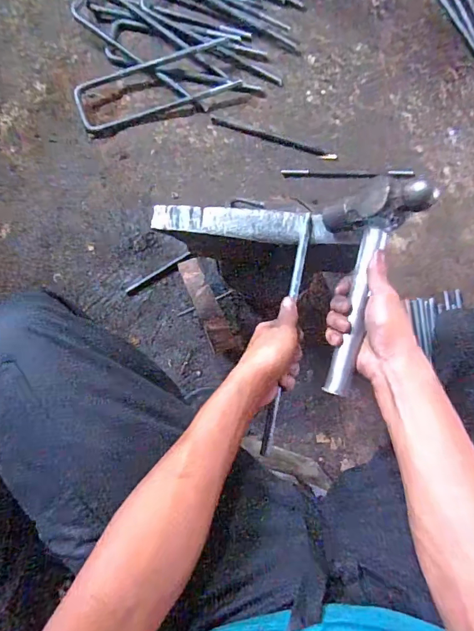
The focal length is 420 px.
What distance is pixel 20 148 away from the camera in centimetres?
91.0

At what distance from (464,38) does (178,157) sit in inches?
31.76

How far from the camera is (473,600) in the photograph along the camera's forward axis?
0.995ft

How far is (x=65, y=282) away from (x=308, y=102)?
689 mm

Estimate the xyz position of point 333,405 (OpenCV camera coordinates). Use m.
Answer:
(0.199, 0.187, 0.863)

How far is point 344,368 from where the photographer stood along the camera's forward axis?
1.459ft

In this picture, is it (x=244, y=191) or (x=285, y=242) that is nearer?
(x=285, y=242)

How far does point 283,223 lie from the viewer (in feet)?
1.81

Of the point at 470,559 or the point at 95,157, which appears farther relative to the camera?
the point at 95,157

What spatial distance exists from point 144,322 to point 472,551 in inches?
27.34

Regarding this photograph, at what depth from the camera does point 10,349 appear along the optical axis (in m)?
0.79

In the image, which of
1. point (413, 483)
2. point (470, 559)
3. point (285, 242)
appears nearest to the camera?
point (470, 559)

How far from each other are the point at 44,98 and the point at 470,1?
43.09 inches

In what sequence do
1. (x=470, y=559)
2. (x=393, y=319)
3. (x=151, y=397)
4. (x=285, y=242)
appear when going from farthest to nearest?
(x=151, y=397) → (x=285, y=242) → (x=393, y=319) → (x=470, y=559)

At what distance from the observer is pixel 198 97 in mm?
930

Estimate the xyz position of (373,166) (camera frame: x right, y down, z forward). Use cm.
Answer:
(32.2, -35.1, 98.2)

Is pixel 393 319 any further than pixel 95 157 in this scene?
No

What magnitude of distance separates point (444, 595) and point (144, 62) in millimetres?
1065

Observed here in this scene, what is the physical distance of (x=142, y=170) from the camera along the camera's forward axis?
91.5 cm

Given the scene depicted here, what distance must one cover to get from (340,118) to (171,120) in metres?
0.39

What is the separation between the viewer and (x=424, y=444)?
36.6 cm

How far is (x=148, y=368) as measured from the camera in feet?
2.83

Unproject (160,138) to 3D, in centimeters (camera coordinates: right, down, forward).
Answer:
(-16.8, -38.9, 91.8)
